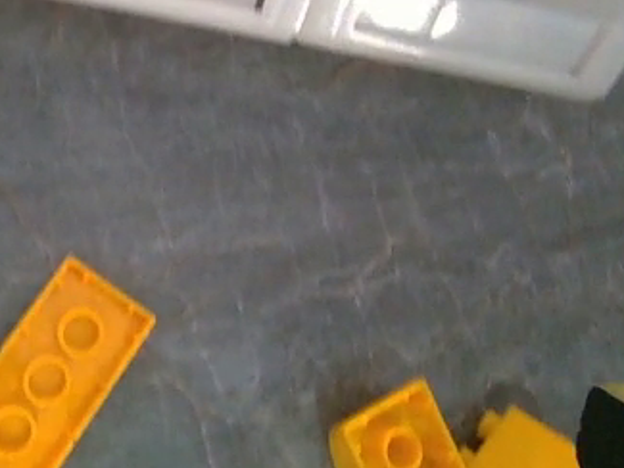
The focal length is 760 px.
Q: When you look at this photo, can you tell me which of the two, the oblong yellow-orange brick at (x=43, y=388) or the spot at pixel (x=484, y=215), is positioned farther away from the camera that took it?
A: the spot at pixel (x=484, y=215)
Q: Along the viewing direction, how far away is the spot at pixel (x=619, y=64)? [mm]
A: 279 millimetres
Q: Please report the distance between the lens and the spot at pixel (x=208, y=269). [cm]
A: 24.4 centimetres
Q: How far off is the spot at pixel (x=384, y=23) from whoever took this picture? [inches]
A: 9.6 inches
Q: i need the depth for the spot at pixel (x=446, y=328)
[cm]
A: 27.8 centimetres
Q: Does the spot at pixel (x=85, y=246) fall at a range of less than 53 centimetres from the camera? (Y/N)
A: Y
